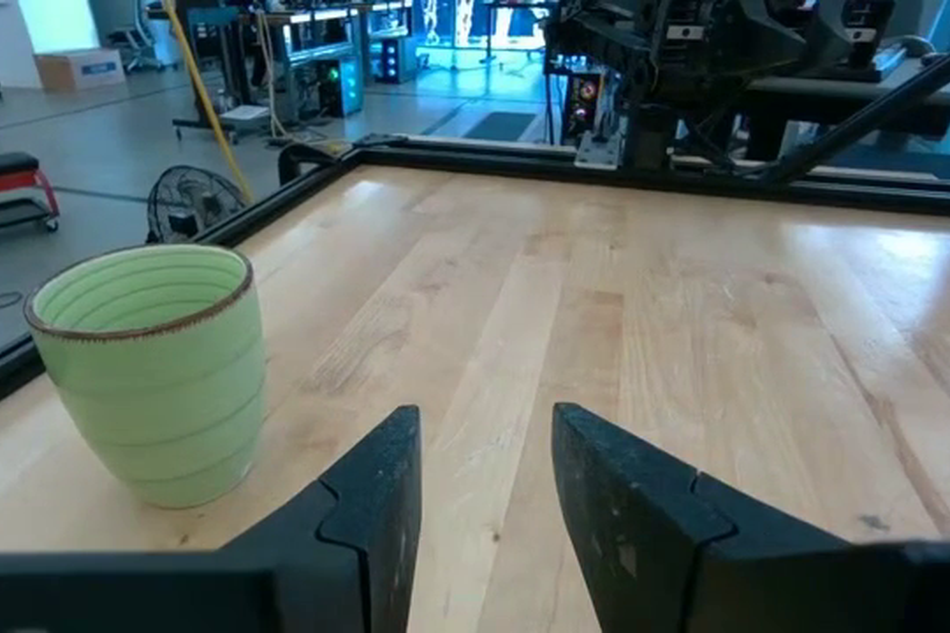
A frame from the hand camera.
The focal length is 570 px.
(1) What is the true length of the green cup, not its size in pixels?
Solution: approximately 122 mm
